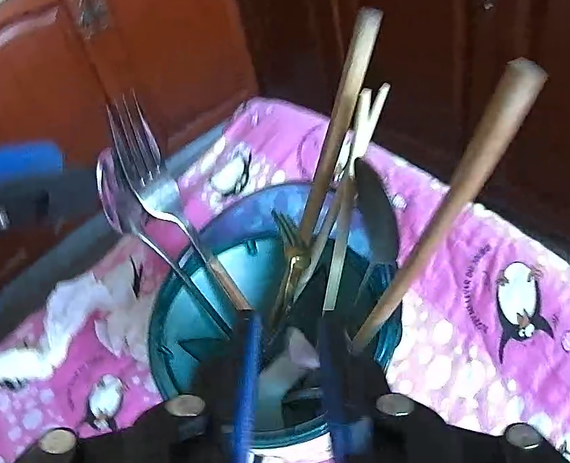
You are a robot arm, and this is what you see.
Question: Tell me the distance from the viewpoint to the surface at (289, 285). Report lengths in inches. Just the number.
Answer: 8.7

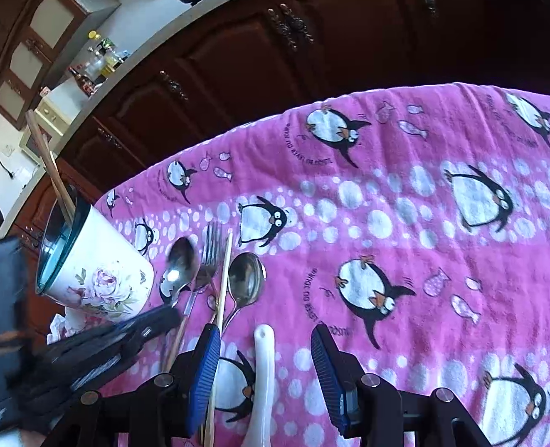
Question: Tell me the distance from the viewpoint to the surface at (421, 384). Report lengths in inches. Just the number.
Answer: 4.0

